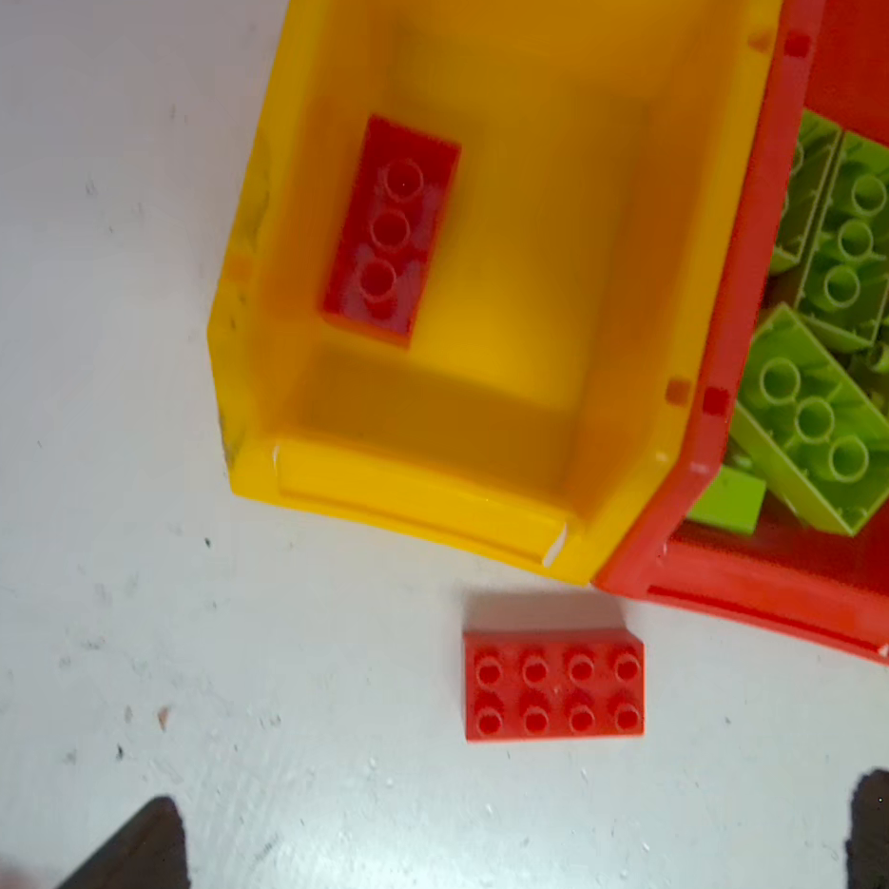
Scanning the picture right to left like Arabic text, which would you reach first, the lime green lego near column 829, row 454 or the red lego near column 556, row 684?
the lime green lego
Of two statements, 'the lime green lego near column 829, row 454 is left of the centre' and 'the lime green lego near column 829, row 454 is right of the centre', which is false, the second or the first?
the first
